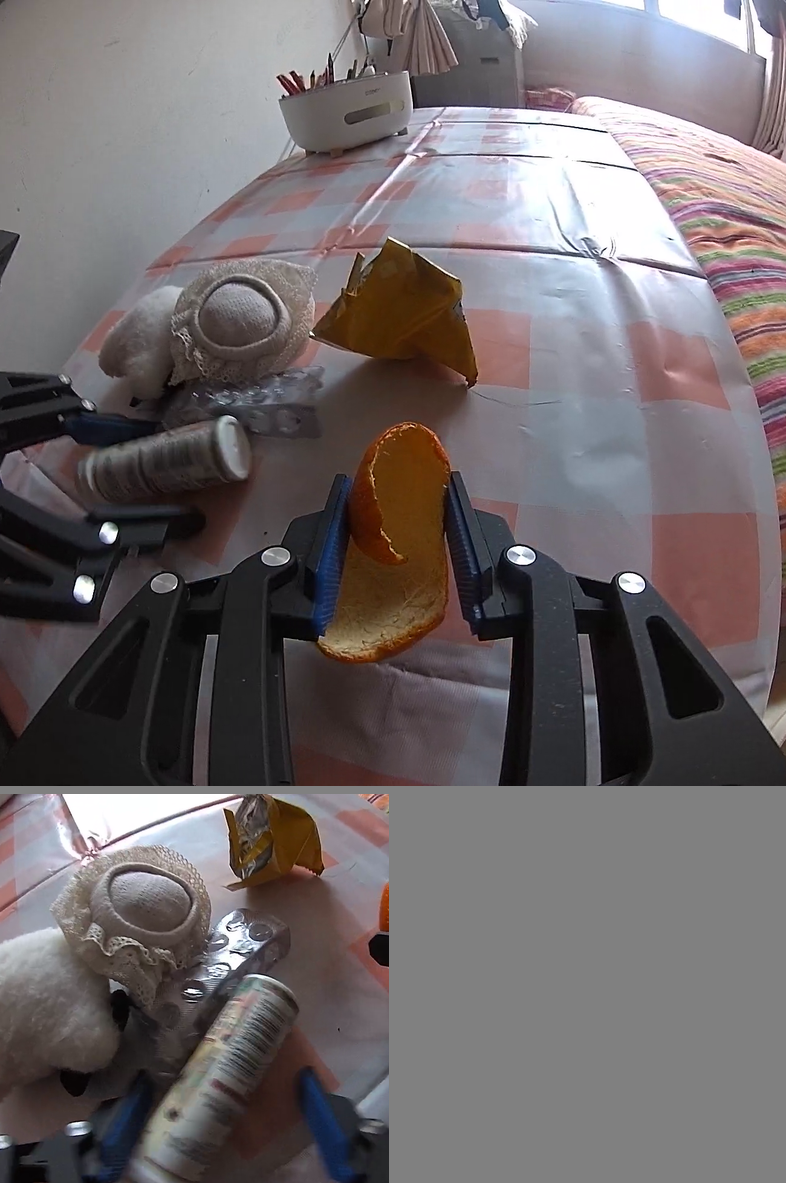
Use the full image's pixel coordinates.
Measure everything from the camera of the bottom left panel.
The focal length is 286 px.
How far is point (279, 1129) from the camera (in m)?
0.114
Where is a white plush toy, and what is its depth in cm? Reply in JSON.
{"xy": [40, 1009], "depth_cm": 9.0}
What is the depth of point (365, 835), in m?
0.202
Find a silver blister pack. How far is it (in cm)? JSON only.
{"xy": [244, 944], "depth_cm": 13.2}
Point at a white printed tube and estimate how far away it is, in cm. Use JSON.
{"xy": [225, 1064], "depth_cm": 9.7}
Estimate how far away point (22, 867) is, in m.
0.194
